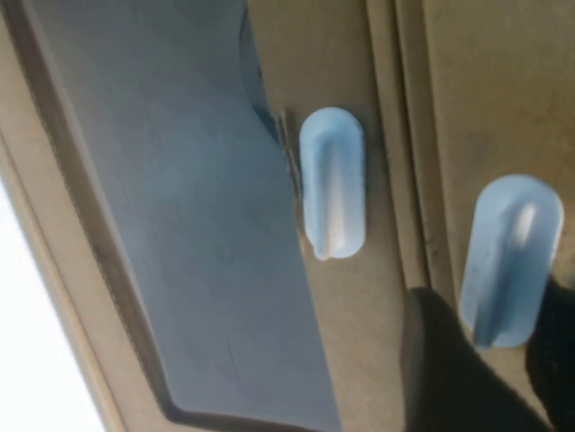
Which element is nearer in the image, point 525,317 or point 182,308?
point 525,317

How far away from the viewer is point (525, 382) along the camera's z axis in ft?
0.40

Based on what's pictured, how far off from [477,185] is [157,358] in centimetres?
12.9

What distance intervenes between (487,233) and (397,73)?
0.121ft

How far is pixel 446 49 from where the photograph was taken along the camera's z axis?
0.343 feet

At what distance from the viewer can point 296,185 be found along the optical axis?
5.13 inches

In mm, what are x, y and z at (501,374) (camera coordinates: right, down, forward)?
(49, 34, 122)

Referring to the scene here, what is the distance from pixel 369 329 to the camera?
14.0 cm

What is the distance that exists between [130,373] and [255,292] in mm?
66

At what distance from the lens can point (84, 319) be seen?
195 mm

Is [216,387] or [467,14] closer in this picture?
[467,14]

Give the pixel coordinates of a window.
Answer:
[179,206]

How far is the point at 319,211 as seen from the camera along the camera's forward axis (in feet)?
0.41

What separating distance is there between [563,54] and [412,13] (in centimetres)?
2.8

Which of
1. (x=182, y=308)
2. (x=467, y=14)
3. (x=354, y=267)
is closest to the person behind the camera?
(x=467, y=14)

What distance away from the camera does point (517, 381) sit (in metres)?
0.12

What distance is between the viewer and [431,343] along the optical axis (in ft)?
0.29

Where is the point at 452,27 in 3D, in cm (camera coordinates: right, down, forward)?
(3.2, -3.6, 10.2)
